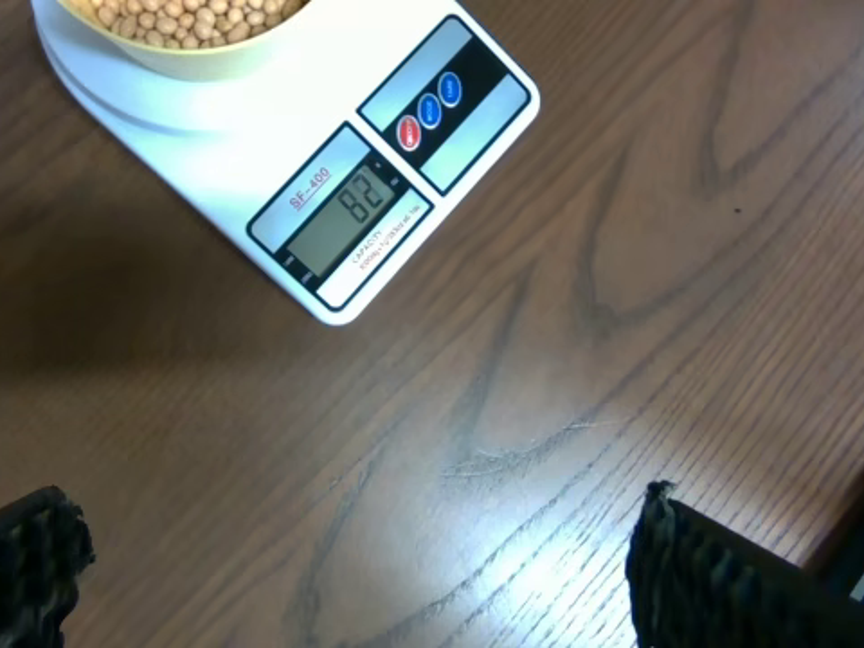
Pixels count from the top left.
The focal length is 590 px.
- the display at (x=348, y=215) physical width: 0.020 metres
